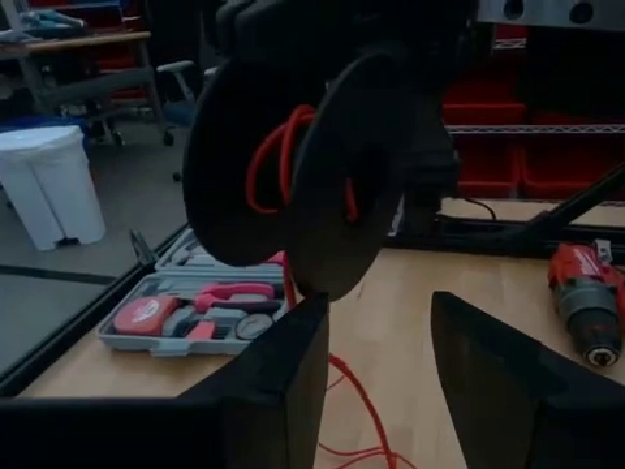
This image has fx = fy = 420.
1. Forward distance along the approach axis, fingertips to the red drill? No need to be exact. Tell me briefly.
27 centimetres more.
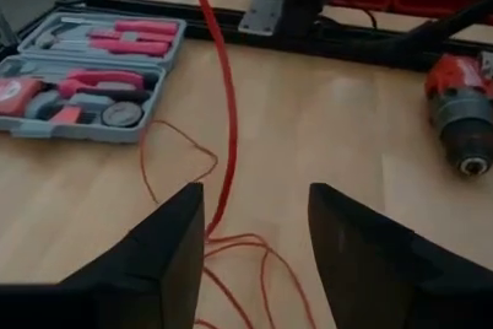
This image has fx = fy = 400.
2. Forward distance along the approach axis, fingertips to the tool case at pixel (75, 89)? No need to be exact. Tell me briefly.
33 centimetres more.
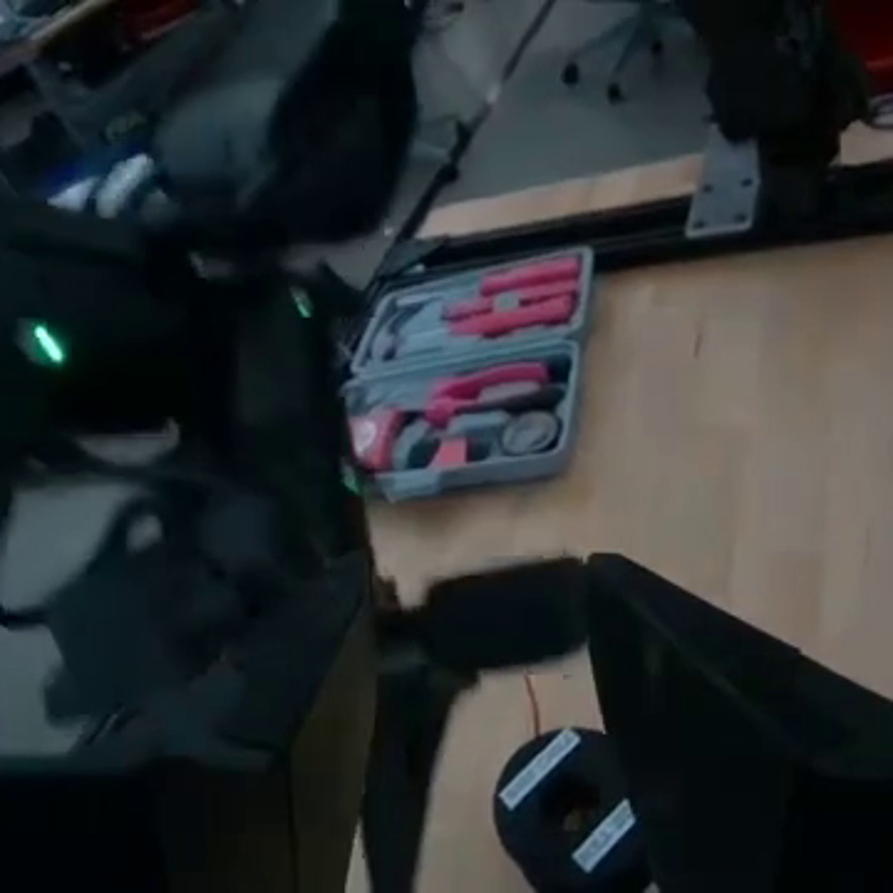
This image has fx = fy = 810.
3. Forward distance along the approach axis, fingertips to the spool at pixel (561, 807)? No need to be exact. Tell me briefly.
18 centimetres more.
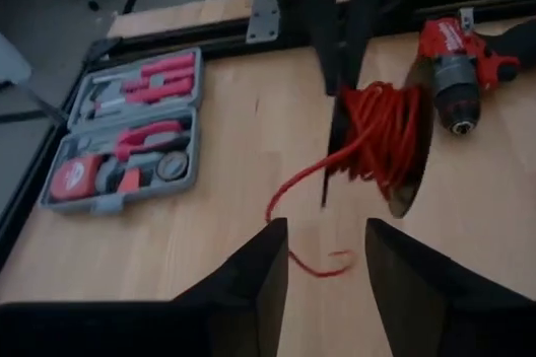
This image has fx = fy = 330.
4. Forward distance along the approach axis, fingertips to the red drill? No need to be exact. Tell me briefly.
29 centimetres more.
